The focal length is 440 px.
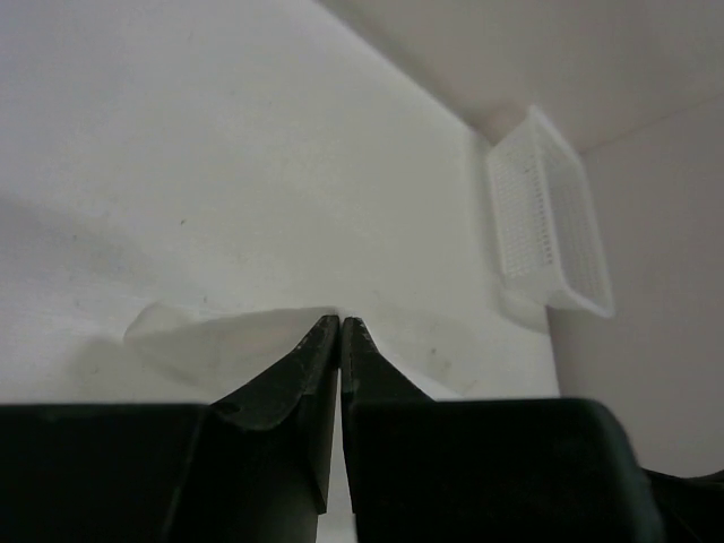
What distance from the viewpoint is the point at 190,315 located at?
1.106ft

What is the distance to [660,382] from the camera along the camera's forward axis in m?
0.722

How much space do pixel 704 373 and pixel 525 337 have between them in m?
0.271

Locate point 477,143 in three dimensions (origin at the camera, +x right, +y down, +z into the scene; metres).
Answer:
(0.228, -0.247, 0.805)

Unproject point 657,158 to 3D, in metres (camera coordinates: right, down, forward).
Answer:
(0.559, -0.218, 0.801)

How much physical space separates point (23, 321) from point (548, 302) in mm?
743

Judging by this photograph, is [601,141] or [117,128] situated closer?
[117,128]

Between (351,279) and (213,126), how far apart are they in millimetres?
202

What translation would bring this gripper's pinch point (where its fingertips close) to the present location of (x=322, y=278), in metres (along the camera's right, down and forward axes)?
(-0.026, -0.016, 0.296)

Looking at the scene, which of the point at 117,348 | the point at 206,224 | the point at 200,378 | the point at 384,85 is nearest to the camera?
the point at 117,348

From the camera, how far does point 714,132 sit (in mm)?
746

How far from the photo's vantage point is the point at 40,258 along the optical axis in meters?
0.276

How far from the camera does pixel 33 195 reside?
28.2cm

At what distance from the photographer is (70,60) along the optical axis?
0.320 meters

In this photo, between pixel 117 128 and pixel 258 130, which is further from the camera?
pixel 258 130

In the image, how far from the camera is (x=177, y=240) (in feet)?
1.131

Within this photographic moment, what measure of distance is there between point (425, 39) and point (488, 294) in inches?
15.54

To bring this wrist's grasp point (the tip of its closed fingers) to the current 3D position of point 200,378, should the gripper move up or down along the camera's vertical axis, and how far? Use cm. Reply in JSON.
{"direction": "down", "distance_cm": 5.9}

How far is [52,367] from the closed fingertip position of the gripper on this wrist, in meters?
0.218

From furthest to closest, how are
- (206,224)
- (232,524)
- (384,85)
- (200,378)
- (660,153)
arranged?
1. (660,153)
2. (384,85)
3. (206,224)
4. (200,378)
5. (232,524)

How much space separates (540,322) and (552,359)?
0.069m

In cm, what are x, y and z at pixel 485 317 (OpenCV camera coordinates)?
(19.9, 5.9, 66.3)

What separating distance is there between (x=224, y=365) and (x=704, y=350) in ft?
2.443

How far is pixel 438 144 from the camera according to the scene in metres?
0.693

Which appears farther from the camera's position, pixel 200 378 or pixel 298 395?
pixel 200 378

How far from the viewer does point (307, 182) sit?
1.522 ft

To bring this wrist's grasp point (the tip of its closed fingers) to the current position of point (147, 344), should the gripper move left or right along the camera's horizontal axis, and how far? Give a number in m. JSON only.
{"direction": "left", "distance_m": 0.140}
